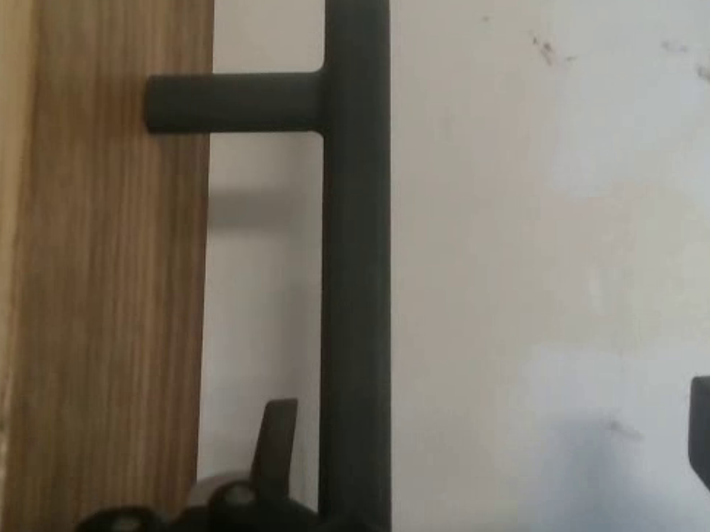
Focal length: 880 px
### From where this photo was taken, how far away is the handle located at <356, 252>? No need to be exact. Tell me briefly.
Looks like 7 inches.

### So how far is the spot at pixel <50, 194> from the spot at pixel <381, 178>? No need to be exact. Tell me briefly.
roughly 3 inches

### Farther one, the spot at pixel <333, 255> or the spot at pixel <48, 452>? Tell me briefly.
The spot at pixel <333, 255> is more distant.

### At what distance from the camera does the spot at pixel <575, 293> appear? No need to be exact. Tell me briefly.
I'd estimate 10 inches.

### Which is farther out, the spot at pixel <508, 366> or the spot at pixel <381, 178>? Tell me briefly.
That's the spot at pixel <508, 366>.

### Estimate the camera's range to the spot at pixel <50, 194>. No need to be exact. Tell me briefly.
I'd estimate 6 inches.

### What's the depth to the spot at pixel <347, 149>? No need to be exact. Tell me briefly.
Depth: 7 inches.

